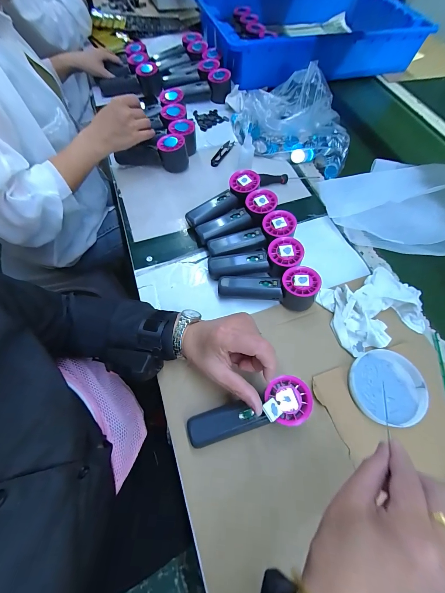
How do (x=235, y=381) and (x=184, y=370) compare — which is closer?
(x=235, y=381)

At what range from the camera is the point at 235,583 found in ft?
0.950

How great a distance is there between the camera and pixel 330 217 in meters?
0.485

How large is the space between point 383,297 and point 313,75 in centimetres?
51.9

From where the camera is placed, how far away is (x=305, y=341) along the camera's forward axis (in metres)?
0.523

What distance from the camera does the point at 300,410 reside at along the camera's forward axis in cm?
30.5

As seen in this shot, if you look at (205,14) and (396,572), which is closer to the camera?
(396,572)

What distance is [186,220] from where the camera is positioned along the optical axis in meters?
0.485

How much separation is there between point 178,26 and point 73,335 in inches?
44.11

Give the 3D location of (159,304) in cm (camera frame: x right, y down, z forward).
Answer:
(-10.3, 1.3, 41.5)

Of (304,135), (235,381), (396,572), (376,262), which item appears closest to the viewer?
(396,572)

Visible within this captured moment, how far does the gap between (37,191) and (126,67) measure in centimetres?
51.7

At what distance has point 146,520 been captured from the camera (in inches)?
16.45

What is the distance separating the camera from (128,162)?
0.552m

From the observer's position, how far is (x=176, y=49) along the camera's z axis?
0.756 meters

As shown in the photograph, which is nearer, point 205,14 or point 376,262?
point 376,262

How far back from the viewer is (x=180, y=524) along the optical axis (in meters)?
0.427

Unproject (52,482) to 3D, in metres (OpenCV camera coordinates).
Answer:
(-0.133, 0.146, 0.198)

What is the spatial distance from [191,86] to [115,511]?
0.954 m

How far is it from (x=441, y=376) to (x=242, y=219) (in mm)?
397

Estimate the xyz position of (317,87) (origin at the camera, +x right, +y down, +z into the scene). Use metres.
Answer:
(0.214, -0.473, 0.572)

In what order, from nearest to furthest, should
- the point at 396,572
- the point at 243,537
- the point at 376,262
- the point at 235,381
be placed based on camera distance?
1. the point at 396,572
2. the point at 235,381
3. the point at 243,537
4. the point at 376,262

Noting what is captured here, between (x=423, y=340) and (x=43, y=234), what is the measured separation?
66.4 cm
